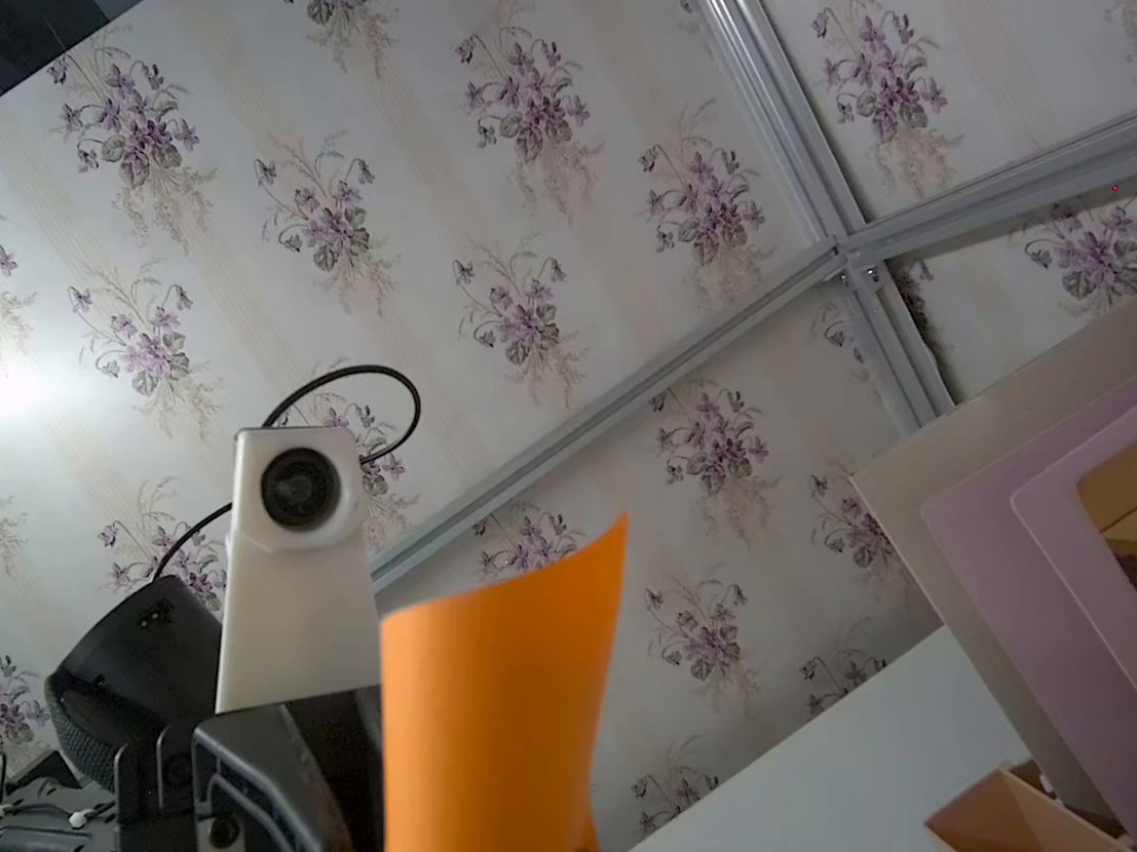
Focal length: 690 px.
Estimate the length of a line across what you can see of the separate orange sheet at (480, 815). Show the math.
Actual size: about 2.6 cm
Endpoints: (385, 808), (591, 824)
Size in pixels = sqrt((591 - 385)^2 + (824 - 808)^2) = 207 px
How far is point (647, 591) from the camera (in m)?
0.775
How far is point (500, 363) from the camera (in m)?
0.734
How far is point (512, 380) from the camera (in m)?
0.737
